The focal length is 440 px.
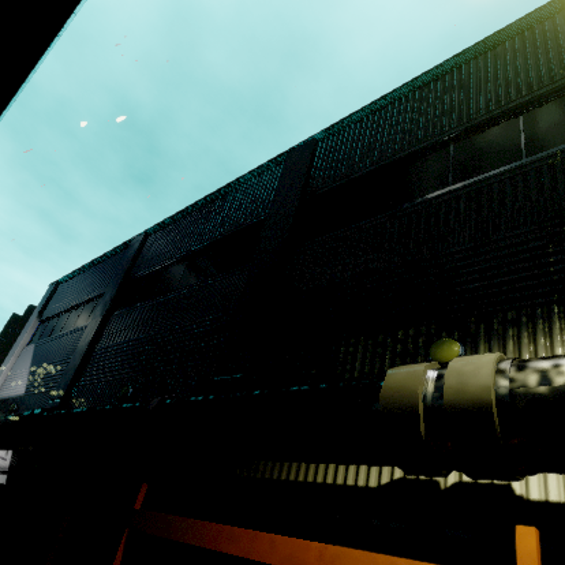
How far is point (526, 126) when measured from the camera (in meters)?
8.75

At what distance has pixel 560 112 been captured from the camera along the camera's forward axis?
27.8ft

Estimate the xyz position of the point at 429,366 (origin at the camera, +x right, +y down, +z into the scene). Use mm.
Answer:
(1492, 926, 4762)

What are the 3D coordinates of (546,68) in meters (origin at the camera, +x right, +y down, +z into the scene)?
(4.61, -3.71, 9.22)

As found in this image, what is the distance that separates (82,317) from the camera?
1713 centimetres

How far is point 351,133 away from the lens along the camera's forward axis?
12.3 metres

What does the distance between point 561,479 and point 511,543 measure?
90 centimetres

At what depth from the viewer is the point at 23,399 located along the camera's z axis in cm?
1540

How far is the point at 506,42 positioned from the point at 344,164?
3820 mm

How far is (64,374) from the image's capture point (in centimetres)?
1381

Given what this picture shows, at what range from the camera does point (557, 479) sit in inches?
188

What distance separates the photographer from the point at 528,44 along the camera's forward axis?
10032 mm

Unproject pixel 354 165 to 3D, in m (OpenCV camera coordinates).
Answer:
(1.56, -2.65, 11.19)

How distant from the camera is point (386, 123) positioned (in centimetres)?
1148
